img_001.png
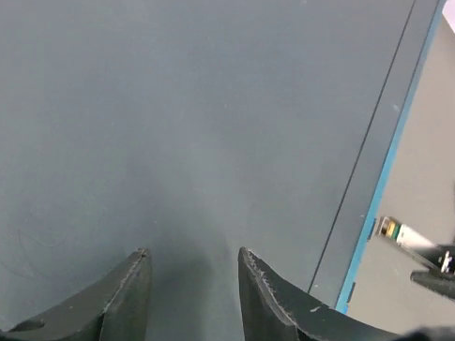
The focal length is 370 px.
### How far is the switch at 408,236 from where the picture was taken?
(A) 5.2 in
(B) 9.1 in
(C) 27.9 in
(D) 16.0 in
B

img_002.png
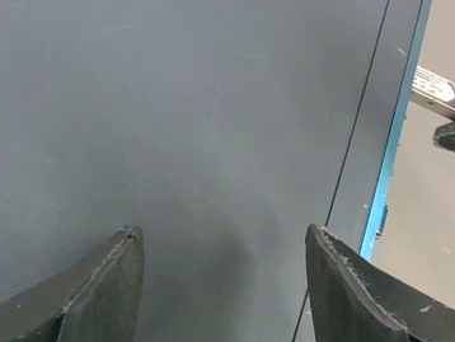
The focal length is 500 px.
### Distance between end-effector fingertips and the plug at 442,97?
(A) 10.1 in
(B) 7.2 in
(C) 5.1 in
C

